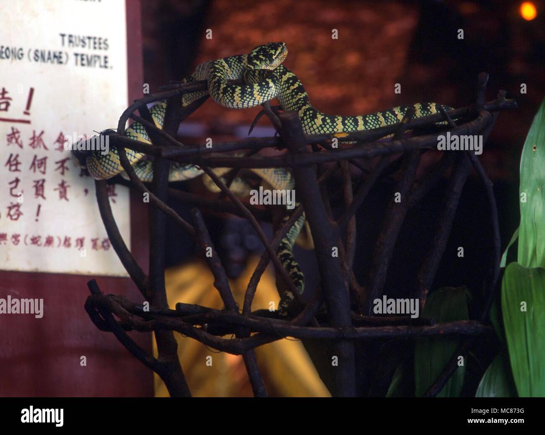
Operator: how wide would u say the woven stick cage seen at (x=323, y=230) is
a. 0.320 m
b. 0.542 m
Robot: b
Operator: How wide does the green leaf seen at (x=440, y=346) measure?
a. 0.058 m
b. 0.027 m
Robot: a
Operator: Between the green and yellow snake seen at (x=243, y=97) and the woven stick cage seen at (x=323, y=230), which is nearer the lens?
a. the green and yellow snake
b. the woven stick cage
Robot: b
